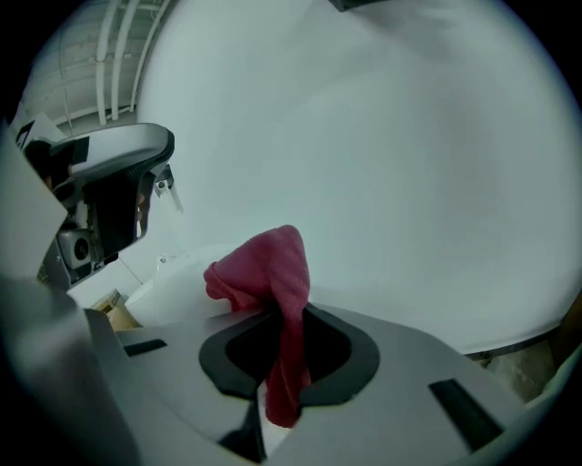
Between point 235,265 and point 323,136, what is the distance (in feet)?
0.773

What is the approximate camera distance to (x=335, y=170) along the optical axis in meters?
0.220

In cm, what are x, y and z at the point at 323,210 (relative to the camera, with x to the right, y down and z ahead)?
(5.9, -4.7, 26.5)

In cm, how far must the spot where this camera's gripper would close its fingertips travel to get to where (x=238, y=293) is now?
3.7

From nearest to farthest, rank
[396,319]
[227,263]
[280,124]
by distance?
1. [227,263]
2. [280,124]
3. [396,319]

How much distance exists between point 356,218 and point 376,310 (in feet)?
0.832

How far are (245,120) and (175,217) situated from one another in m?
1.023

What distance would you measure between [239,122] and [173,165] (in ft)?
1.981

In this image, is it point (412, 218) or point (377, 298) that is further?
point (377, 298)

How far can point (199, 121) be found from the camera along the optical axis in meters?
0.326

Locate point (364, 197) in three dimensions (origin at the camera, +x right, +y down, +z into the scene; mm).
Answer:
(120, -62, 214)

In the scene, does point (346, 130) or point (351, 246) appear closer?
point (346, 130)

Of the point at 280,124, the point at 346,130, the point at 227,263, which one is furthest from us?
the point at 280,124

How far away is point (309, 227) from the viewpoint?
0.298 metres

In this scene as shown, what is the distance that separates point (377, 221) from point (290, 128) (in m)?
0.234

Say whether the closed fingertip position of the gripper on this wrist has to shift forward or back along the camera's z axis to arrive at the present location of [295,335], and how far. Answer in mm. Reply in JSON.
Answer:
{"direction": "back", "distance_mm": 24}

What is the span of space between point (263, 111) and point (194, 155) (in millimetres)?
369

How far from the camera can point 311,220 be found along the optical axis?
0.289 m

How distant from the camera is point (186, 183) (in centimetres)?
53.8

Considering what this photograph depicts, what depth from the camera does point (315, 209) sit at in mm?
273

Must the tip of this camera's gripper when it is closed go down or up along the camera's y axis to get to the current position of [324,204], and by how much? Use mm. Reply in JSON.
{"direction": "up", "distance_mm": 111}

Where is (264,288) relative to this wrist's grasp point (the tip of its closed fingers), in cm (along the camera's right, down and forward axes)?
(-1.4, -1.4, -1.2)

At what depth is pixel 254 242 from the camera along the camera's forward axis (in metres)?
0.106

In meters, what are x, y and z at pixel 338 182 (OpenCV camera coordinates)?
(0.080, -0.091, 0.226)

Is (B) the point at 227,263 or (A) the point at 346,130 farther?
(A) the point at 346,130

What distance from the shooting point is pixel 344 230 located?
10.21 inches

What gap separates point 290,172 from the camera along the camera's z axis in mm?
264
